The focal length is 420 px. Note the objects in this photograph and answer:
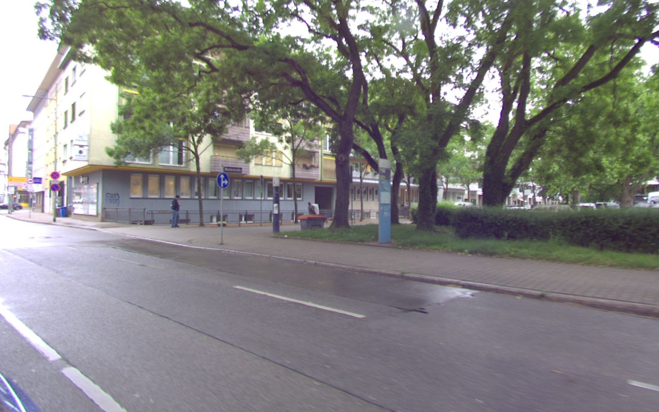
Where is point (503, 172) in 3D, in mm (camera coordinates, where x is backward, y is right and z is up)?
(-18412, 7850, 1469)

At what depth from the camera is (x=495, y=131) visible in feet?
62.1

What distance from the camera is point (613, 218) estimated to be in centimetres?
1143

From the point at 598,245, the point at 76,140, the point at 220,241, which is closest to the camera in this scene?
the point at 598,245

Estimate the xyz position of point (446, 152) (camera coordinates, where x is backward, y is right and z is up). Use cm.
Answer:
(-1430, 408, 181)

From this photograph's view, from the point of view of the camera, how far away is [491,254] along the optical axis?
10957 mm

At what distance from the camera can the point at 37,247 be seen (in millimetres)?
14678

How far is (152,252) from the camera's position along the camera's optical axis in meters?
13.6

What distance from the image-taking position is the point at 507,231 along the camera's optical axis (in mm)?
13481

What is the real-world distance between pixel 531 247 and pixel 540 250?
0.41 meters

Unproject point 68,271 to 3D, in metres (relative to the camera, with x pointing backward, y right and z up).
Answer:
(-9.18, -5.56, -1.36)

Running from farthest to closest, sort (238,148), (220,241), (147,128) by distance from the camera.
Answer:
(238,148) → (147,128) → (220,241)

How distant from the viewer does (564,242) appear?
11.0 m

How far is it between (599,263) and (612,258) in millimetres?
600

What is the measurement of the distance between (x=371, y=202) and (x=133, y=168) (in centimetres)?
3095

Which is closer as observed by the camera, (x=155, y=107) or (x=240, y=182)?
(x=155, y=107)

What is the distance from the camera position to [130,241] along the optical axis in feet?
56.9

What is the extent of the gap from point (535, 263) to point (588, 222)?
359cm

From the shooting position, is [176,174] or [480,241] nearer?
[480,241]

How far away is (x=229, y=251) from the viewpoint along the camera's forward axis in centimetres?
1354

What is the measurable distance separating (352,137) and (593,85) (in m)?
9.62

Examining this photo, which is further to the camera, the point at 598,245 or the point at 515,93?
the point at 515,93

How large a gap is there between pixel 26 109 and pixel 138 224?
52671 mm
